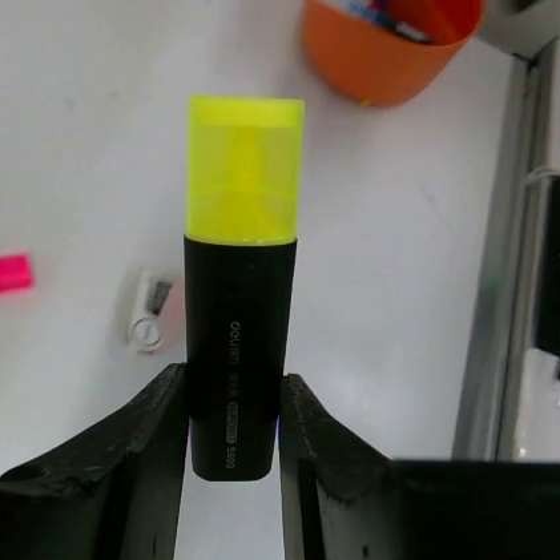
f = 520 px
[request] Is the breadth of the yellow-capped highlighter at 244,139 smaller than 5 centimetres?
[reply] Yes
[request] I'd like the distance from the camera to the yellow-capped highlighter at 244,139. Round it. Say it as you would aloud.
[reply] Eleven centimetres
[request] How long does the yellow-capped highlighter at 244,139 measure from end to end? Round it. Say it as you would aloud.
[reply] Ten centimetres
